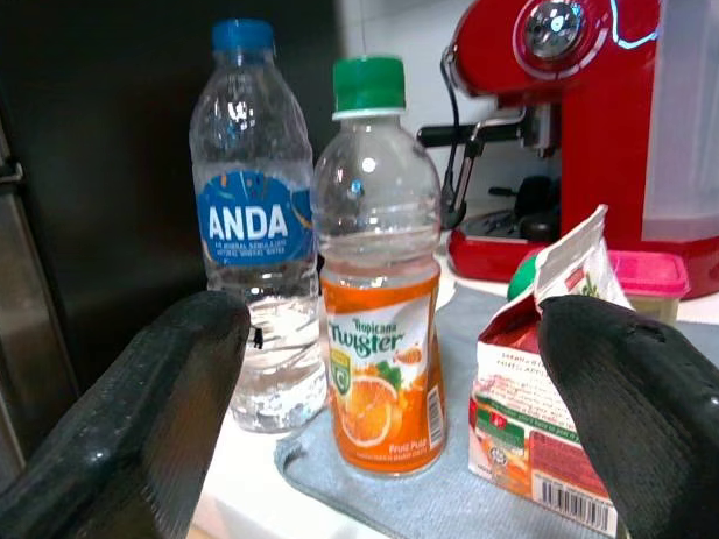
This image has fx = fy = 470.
### How far into the scene is the surface at (543,490), counting from the camera? Reply in plain English.
The depth is 19.3 cm.

### Estimate the distance that separates the surface at (182,307) and the surface at (543,490). Reply in plain English.
17.4 cm

### What distance separates the surface at (182,307) from the camera? Reply in plain English.
The surface at (182,307) sits about 8.2 cm away.

